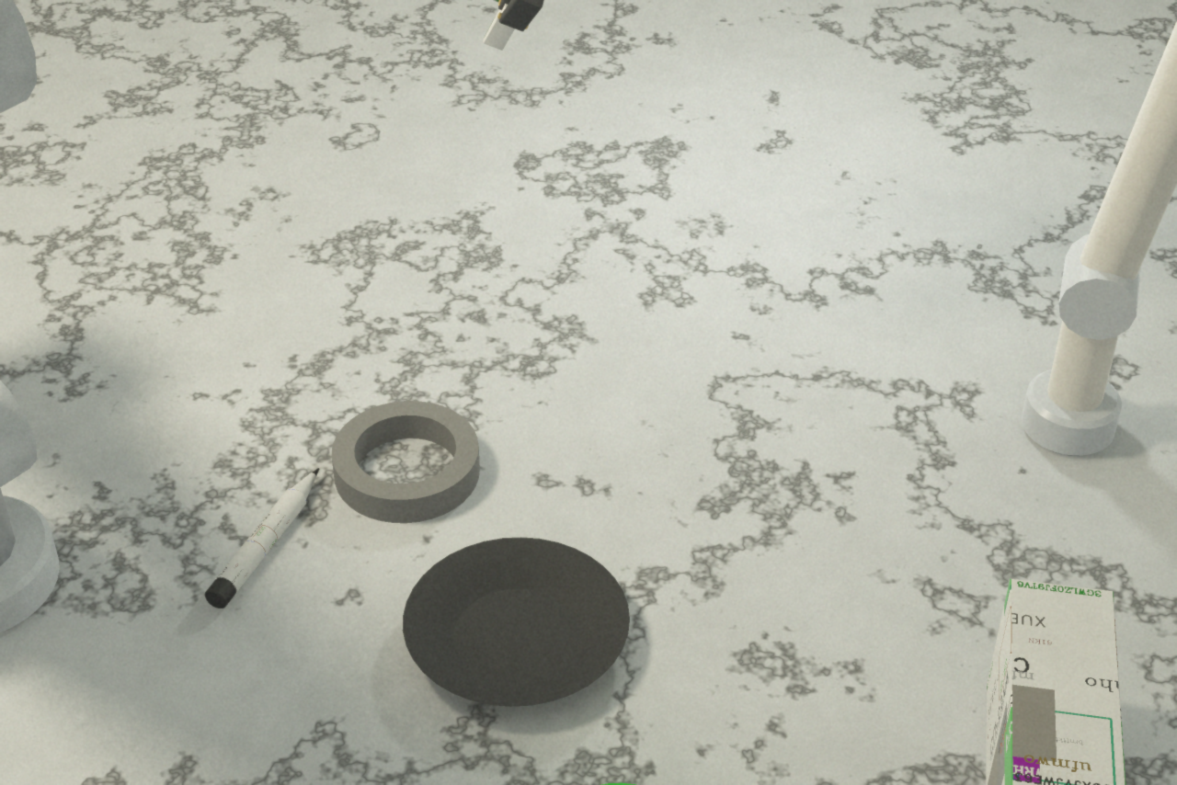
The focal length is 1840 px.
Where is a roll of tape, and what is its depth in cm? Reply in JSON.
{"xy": [412, 494], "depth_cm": 133.4}
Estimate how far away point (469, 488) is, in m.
1.363
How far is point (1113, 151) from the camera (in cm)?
172.5
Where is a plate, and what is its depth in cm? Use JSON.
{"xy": [516, 621], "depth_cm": 126.7}
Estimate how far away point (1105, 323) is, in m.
1.321
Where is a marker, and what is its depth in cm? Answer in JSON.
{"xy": [259, 543], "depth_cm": 130.7}
